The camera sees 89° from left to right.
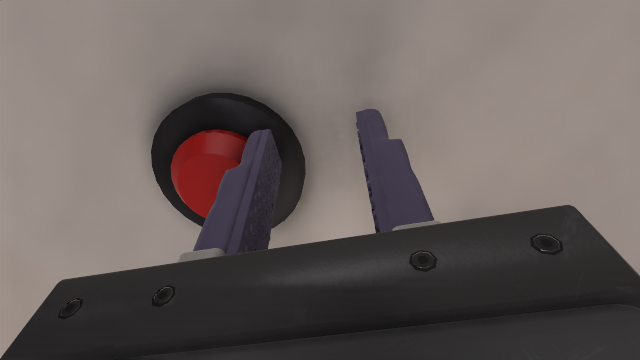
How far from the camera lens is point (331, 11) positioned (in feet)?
0.462

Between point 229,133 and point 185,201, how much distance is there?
41 mm

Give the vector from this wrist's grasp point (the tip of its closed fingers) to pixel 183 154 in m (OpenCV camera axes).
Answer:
(-0.062, 0.007, 0.002)

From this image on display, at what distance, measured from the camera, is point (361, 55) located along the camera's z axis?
0.148 metres

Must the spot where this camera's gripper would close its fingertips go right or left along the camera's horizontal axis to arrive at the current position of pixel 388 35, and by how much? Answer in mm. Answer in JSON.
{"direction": "right", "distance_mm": 31}

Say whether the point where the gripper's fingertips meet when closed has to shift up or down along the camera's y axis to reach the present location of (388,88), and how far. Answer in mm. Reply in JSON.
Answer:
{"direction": "up", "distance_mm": 24}

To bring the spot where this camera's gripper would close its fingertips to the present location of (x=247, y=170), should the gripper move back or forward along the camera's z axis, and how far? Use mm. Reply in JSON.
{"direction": "back", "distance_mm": 31}

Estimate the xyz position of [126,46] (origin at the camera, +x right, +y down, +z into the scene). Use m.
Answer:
(-0.090, -0.062, 0.154)

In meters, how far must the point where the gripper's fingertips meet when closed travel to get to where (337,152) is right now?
0.023

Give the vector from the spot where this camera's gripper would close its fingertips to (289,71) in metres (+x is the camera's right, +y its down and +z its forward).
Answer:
(-0.013, -0.032, 0.003)

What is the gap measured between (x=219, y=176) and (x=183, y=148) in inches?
0.85

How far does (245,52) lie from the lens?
151 mm

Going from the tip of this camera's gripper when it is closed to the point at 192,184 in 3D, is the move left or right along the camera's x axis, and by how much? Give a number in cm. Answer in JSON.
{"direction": "left", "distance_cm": 5.9}

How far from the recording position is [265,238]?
0.112 metres

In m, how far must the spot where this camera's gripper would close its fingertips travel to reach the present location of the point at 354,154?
0.029

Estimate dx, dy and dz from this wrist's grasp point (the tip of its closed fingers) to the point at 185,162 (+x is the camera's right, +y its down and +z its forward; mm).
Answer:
(-61, 11, 0)

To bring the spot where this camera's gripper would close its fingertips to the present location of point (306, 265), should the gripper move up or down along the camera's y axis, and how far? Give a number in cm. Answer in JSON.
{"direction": "down", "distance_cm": 3.5}

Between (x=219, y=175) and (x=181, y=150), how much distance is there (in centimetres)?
2.2

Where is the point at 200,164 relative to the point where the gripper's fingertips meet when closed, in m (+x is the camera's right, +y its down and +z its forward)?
(-0.054, 0.012, 0.000)

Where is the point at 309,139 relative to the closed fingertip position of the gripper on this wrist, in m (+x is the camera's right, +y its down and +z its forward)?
(-0.004, -0.002, 0.018)
